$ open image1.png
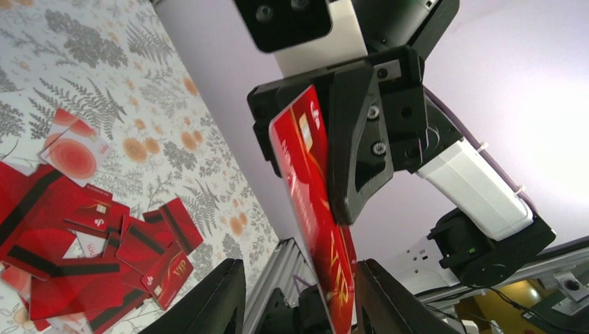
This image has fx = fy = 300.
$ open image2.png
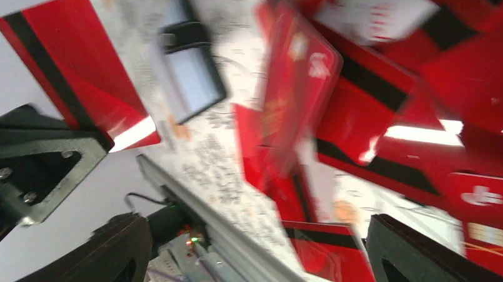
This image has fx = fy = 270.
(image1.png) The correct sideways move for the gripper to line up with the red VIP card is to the left.
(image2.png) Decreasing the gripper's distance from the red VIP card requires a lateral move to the left.
